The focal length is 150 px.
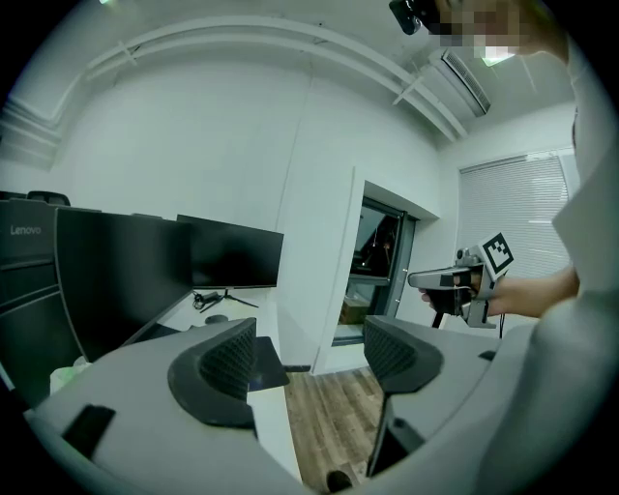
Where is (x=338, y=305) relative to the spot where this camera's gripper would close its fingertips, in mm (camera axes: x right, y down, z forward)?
(216, 419, 984)

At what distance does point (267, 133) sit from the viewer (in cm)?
88.7

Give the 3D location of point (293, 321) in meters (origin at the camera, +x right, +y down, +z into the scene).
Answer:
(-0.122, 0.575, 1.038)

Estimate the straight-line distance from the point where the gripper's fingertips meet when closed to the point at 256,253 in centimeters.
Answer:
78.8

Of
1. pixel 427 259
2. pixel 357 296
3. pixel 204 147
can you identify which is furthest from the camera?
pixel 357 296

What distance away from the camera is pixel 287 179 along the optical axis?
0.953 m

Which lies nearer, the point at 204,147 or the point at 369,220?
the point at 204,147

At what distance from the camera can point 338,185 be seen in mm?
1046

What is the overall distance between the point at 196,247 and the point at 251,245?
29.3cm

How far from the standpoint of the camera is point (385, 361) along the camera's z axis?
0.060 meters

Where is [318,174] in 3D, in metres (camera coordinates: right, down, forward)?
(0.066, -0.526, 1.003)

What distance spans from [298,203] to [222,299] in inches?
30.88

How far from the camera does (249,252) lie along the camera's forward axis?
79.9 centimetres

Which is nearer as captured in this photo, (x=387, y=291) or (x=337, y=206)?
(x=337, y=206)

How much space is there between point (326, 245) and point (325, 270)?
0.187 meters

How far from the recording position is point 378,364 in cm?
6.5

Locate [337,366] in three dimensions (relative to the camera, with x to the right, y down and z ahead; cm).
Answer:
(26.5, 116.7, 116.2)

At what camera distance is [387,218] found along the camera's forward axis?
5.282 feet

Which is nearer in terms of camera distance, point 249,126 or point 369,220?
point 249,126

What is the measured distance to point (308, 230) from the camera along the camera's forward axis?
101.4 centimetres

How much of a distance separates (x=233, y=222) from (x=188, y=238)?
393 mm

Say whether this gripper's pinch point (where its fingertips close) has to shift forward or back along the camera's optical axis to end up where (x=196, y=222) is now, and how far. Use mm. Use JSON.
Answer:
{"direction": "forward", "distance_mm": 487}

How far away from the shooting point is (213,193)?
83.9 cm

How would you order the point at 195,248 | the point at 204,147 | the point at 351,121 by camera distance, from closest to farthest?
the point at 195,248 → the point at 204,147 → the point at 351,121

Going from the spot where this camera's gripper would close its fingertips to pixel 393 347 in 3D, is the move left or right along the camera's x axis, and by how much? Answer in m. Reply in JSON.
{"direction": "right", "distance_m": 0.032}

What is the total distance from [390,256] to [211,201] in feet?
5.981

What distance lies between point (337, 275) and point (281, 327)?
582 mm
